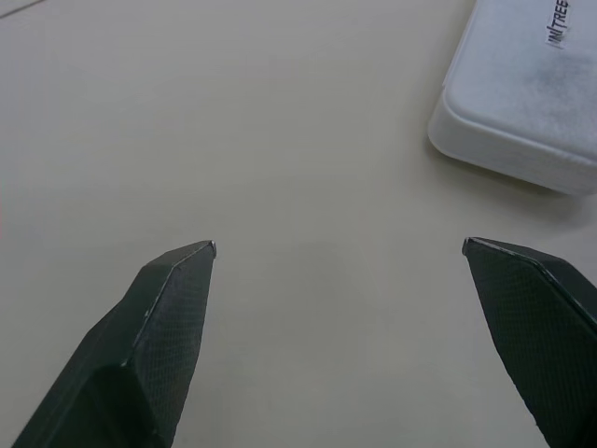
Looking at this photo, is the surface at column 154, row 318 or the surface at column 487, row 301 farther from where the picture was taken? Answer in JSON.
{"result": "surface at column 487, row 301"}
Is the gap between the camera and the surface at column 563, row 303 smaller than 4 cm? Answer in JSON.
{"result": false}
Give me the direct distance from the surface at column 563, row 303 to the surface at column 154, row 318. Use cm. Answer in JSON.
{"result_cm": 7.1}
